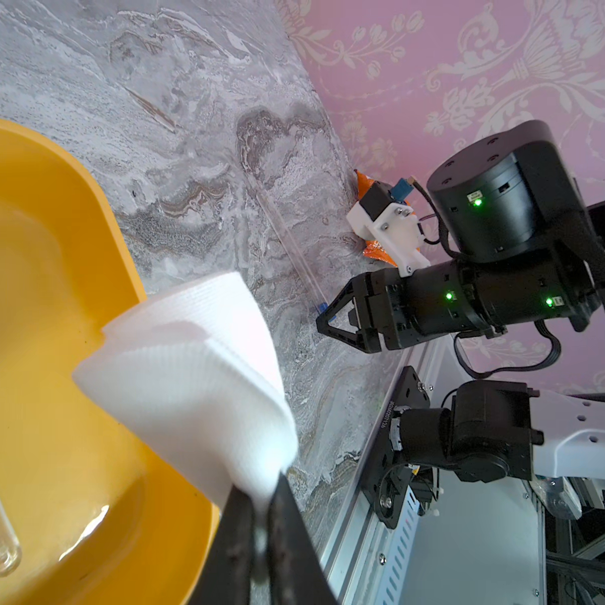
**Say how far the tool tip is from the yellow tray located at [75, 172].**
Approx. 17.4 centimeters

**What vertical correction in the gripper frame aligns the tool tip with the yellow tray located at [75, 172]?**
6.2 centimeters up

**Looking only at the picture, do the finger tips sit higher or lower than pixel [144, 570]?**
Higher

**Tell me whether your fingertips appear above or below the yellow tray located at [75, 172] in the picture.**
Below

